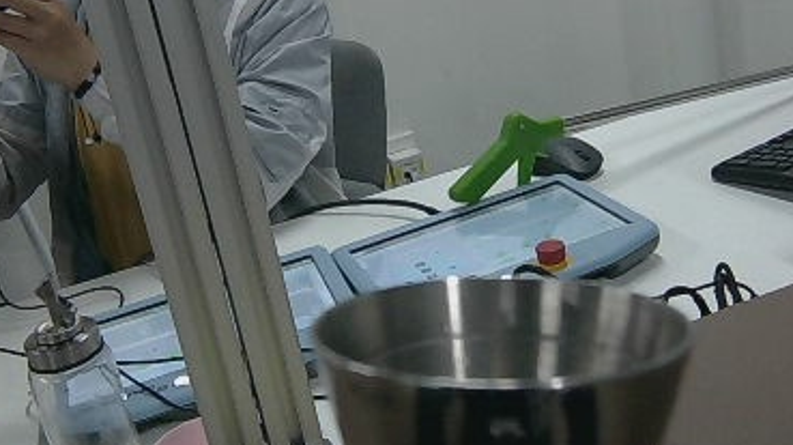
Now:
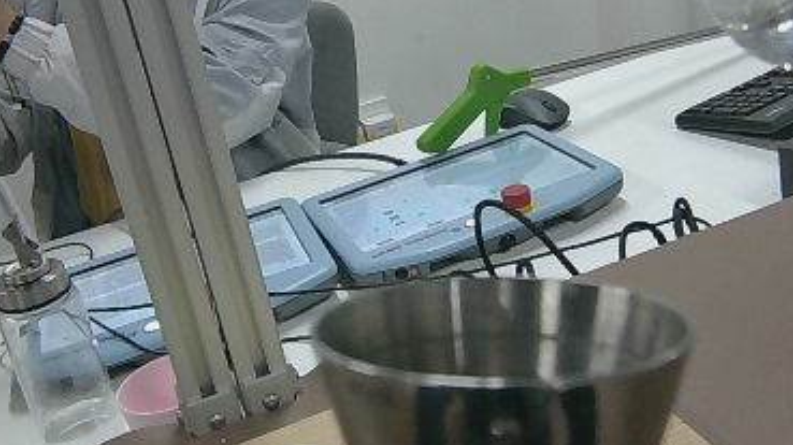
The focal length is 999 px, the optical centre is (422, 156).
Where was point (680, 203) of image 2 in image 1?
[721, 268]
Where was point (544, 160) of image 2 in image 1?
[578, 212]
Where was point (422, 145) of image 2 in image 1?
[454, 194]
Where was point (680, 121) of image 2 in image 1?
[716, 174]
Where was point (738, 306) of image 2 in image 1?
[786, 386]
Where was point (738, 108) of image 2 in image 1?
[776, 162]
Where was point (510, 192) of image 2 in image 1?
[544, 248]
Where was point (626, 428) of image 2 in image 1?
on the gripper
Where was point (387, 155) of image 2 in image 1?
[418, 203]
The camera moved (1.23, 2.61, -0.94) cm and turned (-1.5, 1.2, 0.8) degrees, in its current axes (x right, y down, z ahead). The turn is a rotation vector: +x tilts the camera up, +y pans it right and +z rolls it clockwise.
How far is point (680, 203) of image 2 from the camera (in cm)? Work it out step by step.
Same point in image 1: (721, 268)
Lens distortion: small
With the camera's turn undone = (721, 268) rotated by (1.5, -1.2, -0.8) degrees = (699, 237)
Disparity in y = 237 - 203 = 34 px
Pixels from centre = 237 - 156 = 81 px
Depth = (focal length * move down - pixels from centre * move ahead) / disparity = (999 * 2.61 - 81 * (-0.94)) / 34 = (2607.39 - (-76.14)) / 34 = 2683.53 / 34 = 78.9 cm
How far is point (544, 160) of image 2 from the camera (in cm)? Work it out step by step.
Same point in image 1: (578, 212)
Lens distortion: small
With the camera's turn undone = (578, 212) rotated by (1.5, -1.2, -0.8) degrees = (557, 184)
Disparity in y = 184 - 160 = 24 px
Pixels from centre = 184 - 156 = 28 px
Depth = (focal length * move down - pixels from centre * move ahead) / disparity = (999 * 2.61 - 28 * (-0.94)) / 24 = (2607.39 - (-26.32)) / 24 = 2633.71 / 24 = 109.7 cm
